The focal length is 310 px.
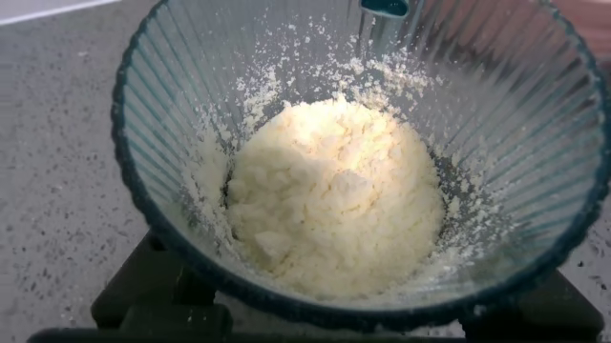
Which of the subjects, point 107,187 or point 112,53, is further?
point 112,53

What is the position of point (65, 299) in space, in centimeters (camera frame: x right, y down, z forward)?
(-11.5, 6.4, 15.0)

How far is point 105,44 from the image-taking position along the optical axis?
0.785ft

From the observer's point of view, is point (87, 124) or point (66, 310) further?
point (87, 124)

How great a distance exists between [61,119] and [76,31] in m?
0.092

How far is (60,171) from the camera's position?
187mm

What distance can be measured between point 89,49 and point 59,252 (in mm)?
162

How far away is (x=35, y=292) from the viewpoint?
15.3 cm

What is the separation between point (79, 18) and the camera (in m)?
0.256

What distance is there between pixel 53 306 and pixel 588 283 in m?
0.254

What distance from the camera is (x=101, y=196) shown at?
0.177m

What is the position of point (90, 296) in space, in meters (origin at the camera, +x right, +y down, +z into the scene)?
(-0.103, 0.062, 0.150)

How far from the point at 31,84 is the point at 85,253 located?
14.9 cm

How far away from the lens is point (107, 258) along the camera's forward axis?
6.27 inches

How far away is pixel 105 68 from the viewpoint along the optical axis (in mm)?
227

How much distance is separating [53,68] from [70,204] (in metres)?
0.123

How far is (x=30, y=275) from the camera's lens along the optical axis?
0.515 feet

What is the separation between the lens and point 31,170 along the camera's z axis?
18.8cm

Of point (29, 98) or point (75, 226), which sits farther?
point (29, 98)

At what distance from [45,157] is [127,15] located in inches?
5.41

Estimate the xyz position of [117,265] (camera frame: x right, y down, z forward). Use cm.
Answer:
(-9.3, 4.9, 15.7)
